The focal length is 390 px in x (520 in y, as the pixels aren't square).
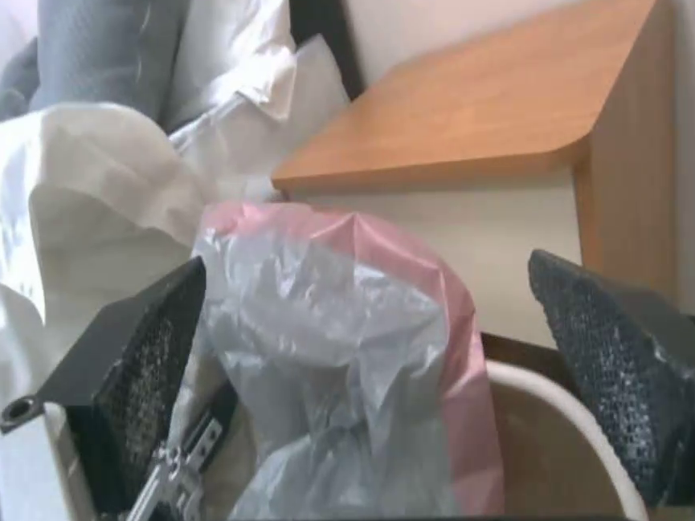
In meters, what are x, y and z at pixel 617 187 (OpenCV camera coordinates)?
(0.230, -0.047, 0.337)

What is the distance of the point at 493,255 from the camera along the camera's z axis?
374 mm

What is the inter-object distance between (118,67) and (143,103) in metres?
0.05

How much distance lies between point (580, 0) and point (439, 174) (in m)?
0.35

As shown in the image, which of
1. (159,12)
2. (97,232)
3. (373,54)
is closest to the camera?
(97,232)

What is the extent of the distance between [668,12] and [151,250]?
2.077ft

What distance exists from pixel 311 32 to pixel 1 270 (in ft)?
1.91

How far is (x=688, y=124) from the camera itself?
0.51 meters

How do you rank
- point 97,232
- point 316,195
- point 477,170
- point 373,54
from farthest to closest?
1. point 373,54
2. point 316,195
3. point 97,232
4. point 477,170

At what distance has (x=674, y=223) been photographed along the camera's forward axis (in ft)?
1.83

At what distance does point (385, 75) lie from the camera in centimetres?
72.4

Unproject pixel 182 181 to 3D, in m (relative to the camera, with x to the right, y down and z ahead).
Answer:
(-0.198, -0.071, 0.459)

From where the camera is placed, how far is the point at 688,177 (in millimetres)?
541

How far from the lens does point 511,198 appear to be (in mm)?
335

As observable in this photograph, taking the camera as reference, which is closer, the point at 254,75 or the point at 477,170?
the point at 477,170

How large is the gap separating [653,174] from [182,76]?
2.289 feet

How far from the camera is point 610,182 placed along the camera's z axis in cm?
31.8

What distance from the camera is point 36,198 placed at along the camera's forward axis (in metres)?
0.31

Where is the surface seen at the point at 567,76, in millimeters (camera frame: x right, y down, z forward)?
(201, -126, 360)

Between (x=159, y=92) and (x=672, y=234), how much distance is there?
2.589 feet

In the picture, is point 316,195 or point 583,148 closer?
point 583,148

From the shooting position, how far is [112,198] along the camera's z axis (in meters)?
0.39

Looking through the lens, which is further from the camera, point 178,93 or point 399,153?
point 178,93
